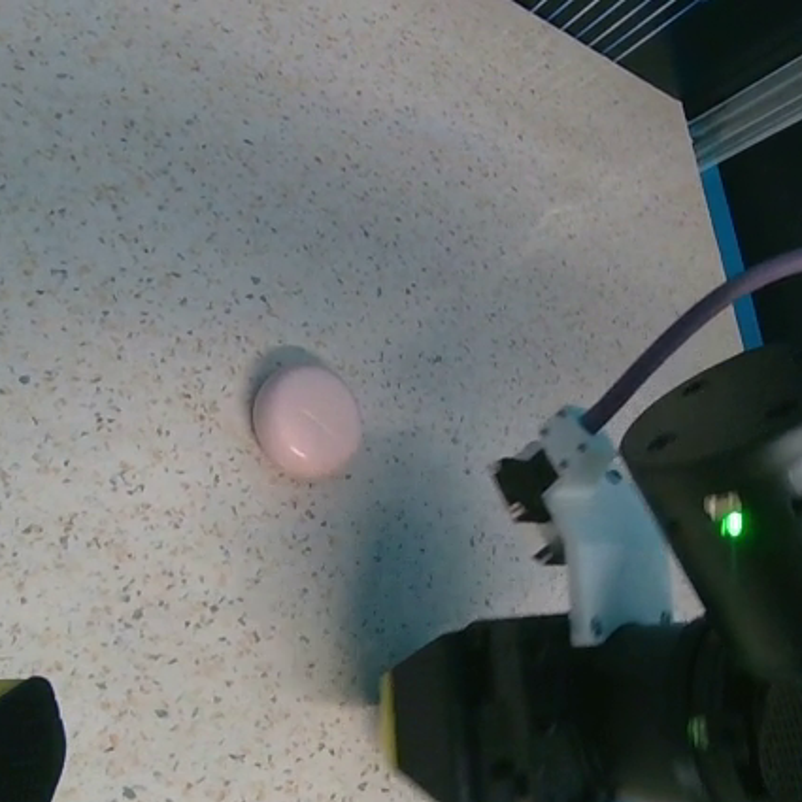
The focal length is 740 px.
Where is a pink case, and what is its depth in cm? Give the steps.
Position in the image: (304, 416)
Edge pixels: (306, 365), (306, 478)
Size in pixels = 478 - 365 = 113 px
Real size ~ 4.7 cm
Depth = focal length * real size / size in pixels = 740 * 4.7 / 113 = 30.8 cm
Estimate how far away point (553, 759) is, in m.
0.22
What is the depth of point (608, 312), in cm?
51.7
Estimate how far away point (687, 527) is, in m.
0.15
